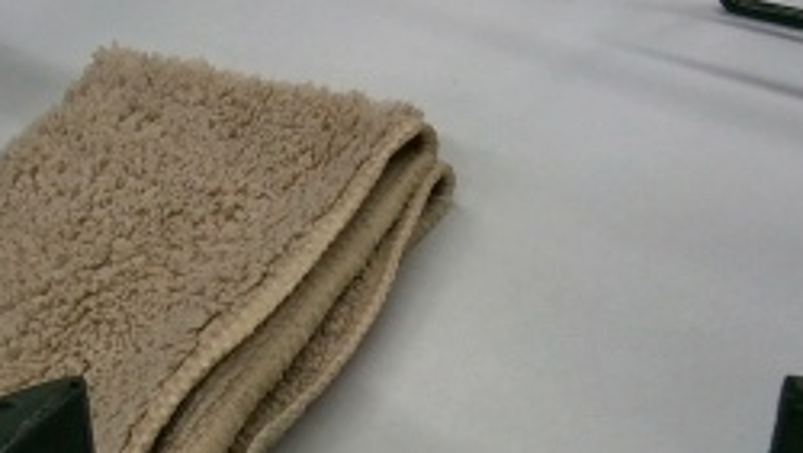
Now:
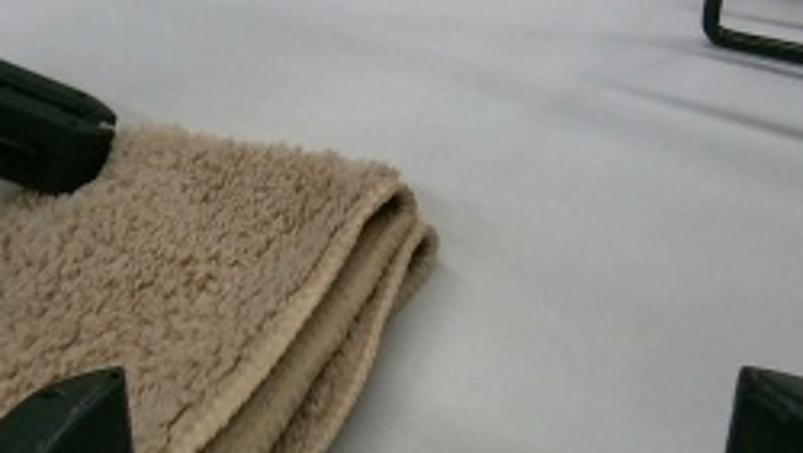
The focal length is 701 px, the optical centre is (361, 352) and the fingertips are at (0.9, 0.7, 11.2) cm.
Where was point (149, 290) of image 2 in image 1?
[178, 218]
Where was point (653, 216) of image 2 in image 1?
[664, 168]
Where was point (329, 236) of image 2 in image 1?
[355, 168]
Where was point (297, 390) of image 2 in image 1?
[318, 308]
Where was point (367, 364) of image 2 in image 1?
[386, 287]
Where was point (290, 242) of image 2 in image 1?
[316, 176]
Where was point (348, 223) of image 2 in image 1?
[374, 157]
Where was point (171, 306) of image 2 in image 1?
[200, 232]
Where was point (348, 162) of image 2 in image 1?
[374, 102]
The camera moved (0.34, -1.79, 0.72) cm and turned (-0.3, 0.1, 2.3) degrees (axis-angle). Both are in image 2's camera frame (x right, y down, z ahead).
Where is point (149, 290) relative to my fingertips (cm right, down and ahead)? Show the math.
Match in image 1: (178, 218)
Lens distortion: small
Without the rotation = (178, 218) rotated by (0.3, -0.1, -2.3) degrees = (171, 222)
Disparity in y = 222 - 290 = -68 px
Pixels from centre = 222 - 352 = -130 px
Depth = (focal length * move down - pixels from centre * move ahead) / disparity = (701 * (-1.79) - (-130) * 0.72) / (-68) = (-1254.79 - (-93.6)) / (-68) = -1161.19 / (-68) = 17.1 cm
Right of the camera = (x - centre x) * depth / focal length = (149 - 361) * 17.1 / 701 = -5.2 cm
Down from the camera = (y - centre y) * depth / focal length = (290 - 352) * 17.1 / 701 = -1.5 cm
From the fingertips = (right, down, depth) - fingertips = (-5.2, -1.5, 17.1) - (0.9, 0.7, 11.2) = (-6.1, -2.2, 5.9) cm
Between the fingers? no
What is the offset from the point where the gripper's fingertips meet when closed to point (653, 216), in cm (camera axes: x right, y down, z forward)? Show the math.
Match in image 1: (664, 168)
Lens distortion: small
Without the rotation = (664, 168) rotated by (0.3, -0.1, -2.3) degrees = (655, 152)
Disparity in y = 152 - 216 = -64 px
Pixels from centre = 152 - 352 = -200 px
Depth = (focal length * move down - pixels from centre * move ahead) / disparity = (701 * (-1.79) - (-200) * 0.72) / (-64) = (-1254.79 - (-144)) / (-64) = -1110.79 / (-64) = 17.4 cm
Right of the camera = (x - centre x) * depth / focal length = (653 - 361) * 17.4 / 701 = 7.2 cm
Down from the camera = (y - centre y) * depth / focal length = (216 - 352) * 17.4 / 701 = -3.4 cm
From the fingertips = (right, down, depth) - fingertips = (7.2, -3.4, 17.4) - (0.9, 0.7, 11.2) = (6.3, -4.1, 6.2) cm
Between the fingers? no
